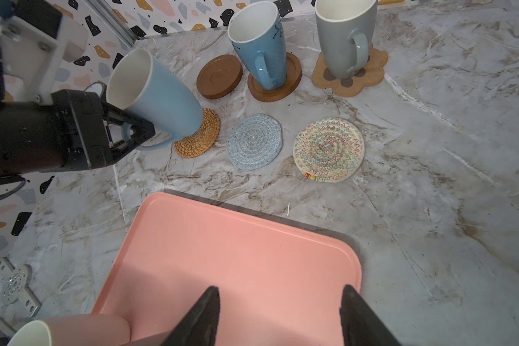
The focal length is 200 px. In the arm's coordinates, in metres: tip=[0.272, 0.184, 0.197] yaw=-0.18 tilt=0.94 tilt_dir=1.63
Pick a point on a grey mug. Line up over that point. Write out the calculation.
Grey mug: pixel (342, 38)
Spot straight below the gripper: (323, 287)
Error right in the image: about 0.064 m
Error up in the image: about 0.282 m
Image right, in the arm's axes = (cos(yaw), sin(yaw)) = (cos(-0.18), sin(-0.18)) = (0.984, -0.179)
Image up, in the arm's axes = (-sin(yaw), cos(yaw)) = (0.179, 0.984)
Move = error right * image right + error up * image up = 0.064 * (0.984, -0.179) + 0.282 * (0.179, 0.984) = (0.113, 0.266) m
Target = tip + move = (0.272, 0.184) + (0.113, 0.266) = (0.385, 0.450) m
Distance to move = sqrt(0.113^2 + 0.266^2) = 0.289 m
Lined up already (within 0.02 m)? 0.289 >= 0.02, so no
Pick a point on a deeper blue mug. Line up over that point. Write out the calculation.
Deeper blue mug: pixel (261, 44)
Spot straight below the gripper: (323, 287)
Error right in the image: about -0.048 m
Error up in the image: about 0.296 m
Image right, in the arm's axes = (cos(yaw), sin(yaw)) = (cos(-0.18), sin(-0.18)) = (0.984, -0.179)
Image up, in the arm's axes = (-sin(yaw), cos(yaw)) = (0.179, 0.984)
Move = error right * image right + error up * image up = -0.048 * (0.984, -0.179) + 0.296 * (0.179, 0.984) = (0.006, 0.300) m
Target = tip + move = (0.272, 0.184) + (0.006, 0.300) = (0.278, 0.484) m
Distance to move = sqrt(0.006^2 + 0.300^2) = 0.300 m
Lined up already (within 0.02 m)? 0.300 >= 0.02, so no
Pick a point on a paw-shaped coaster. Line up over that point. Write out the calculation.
Paw-shaped coaster: pixel (374, 69)
Spot straight below the gripper: (323, 287)
Error right in the image: about 0.114 m
Error up in the image: about 0.304 m
Image right, in the arm's axes = (cos(yaw), sin(yaw)) = (cos(-0.18), sin(-0.18)) = (0.984, -0.179)
Image up, in the arm's axes = (-sin(yaw), cos(yaw)) = (0.179, 0.984)
Move = error right * image right + error up * image up = 0.114 * (0.984, -0.179) + 0.304 * (0.179, 0.984) = (0.167, 0.279) m
Target = tip + move = (0.272, 0.184) + (0.167, 0.279) = (0.439, 0.463) m
Distance to move = sqrt(0.167^2 + 0.279^2) = 0.325 m
Lined up already (within 0.02 m)? 0.325 >= 0.02, so no
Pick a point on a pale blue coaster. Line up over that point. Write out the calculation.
Pale blue coaster: pixel (254, 141)
Spot straight below the gripper: (323, 287)
Error right in the image: about -0.097 m
Error up in the image: about 0.214 m
Image right, in the arm's axes = (cos(yaw), sin(yaw)) = (cos(-0.18), sin(-0.18)) = (0.984, -0.179)
Image up, in the arm's axes = (-sin(yaw), cos(yaw)) = (0.179, 0.984)
Move = error right * image right + error up * image up = -0.097 * (0.984, -0.179) + 0.214 * (0.179, 0.984) = (-0.057, 0.228) m
Target = tip + move = (0.272, 0.184) + (-0.057, 0.228) = (0.215, 0.412) m
Distance to move = sqrt((-0.057)^2 + 0.228^2) = 0.235 m
Lined up already (within 0.02 m)? 0.235 >= 0.02, so no
